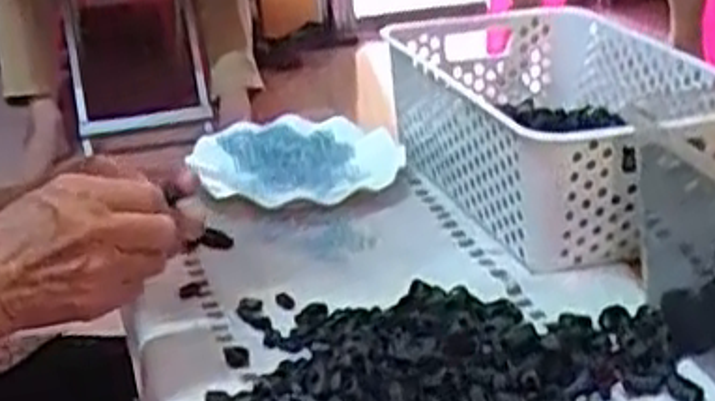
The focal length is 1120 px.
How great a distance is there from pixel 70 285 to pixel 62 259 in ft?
0.069

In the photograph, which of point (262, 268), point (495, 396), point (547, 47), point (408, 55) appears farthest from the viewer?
point (547, 47)

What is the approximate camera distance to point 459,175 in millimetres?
864

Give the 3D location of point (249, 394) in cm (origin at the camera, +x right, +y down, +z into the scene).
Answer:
(-6.3, 11.4, 65.9)

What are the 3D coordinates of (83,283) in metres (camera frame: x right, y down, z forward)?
(-0.154, 0.047, 0.628)

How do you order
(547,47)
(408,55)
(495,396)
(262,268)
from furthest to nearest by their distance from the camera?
(547,47), (408,55), (262,268), (495,396)

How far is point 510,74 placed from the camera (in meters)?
1.050

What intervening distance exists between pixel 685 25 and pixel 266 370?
1831 millimetres

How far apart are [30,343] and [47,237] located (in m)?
0.310

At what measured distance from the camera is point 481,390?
0.633 meters

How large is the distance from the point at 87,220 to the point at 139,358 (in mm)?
107

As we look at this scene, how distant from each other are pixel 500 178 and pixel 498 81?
26.6 cm

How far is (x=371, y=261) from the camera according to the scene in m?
0.806

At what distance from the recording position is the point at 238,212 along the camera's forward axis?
88.1 centimetres

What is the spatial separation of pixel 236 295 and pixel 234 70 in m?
1.293

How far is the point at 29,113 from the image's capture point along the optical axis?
6.790 ft

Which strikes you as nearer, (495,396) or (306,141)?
(495,396)

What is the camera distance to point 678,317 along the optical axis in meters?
0.714

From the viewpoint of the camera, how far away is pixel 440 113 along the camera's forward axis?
867 mm

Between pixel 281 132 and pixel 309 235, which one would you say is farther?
pixel 281 132

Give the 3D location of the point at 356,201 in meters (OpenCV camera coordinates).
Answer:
(-0.001, 0.001, 0.903)

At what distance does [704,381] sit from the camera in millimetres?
671

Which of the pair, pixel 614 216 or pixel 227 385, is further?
pixel 614 216
